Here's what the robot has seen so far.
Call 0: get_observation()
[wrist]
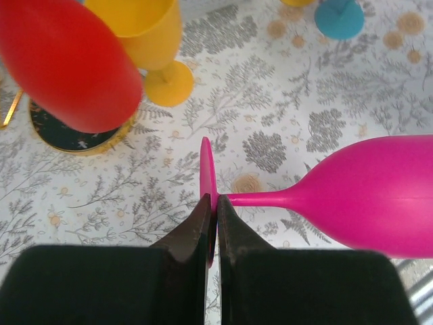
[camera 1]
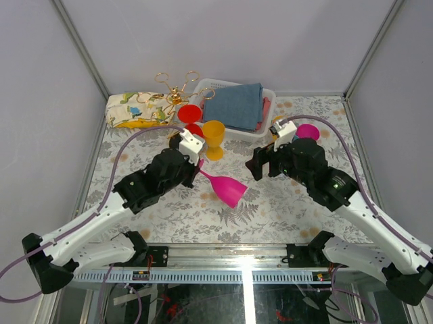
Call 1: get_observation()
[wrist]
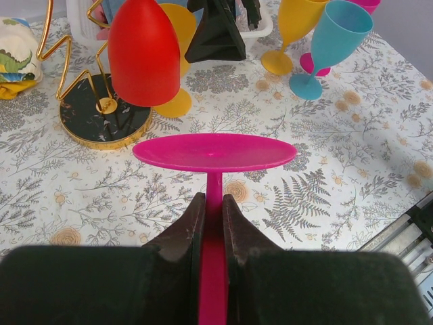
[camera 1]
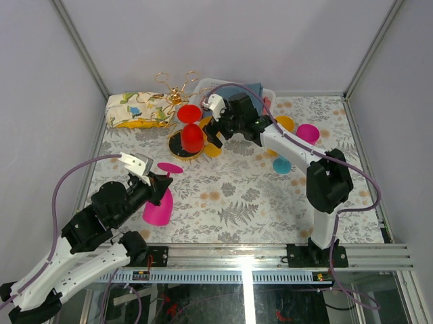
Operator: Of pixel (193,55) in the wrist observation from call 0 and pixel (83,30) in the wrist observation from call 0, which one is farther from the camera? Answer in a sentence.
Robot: In terms of distance to the camera, between pixel (83,30) in the wrist observation from call 0 and pixel (193,55) in the wrist observation from call 0 the larger belongs to pixel (193,55) in the wrist observation from call 0.
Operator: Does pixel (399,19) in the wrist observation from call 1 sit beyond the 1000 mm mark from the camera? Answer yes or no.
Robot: no
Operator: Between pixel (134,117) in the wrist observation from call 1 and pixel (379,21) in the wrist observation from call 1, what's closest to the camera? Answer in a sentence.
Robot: Between pixel (134,117) in the wrist observation from call 1 and pixel (379,21) in the wrist observation from call 1, the one that comes first in depth is pixel (134,117) in the wrist observation from call 1.
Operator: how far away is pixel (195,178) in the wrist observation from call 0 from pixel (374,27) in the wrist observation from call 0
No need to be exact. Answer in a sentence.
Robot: Between pixel (374,27) in the wrist observation from call 0 and pixel (195,178) in the wrist observation from call 0, the distance is 357 mm.
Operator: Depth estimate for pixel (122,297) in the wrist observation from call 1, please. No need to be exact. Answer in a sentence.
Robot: From where the picture was taken, pixel (122,297) in the wrist observation from call 1 is about 31 mm away.
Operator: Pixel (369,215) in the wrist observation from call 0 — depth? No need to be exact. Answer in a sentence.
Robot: The image puts pixel (369,215) in the wrist observation from call 0 at a depth of 141 mm.
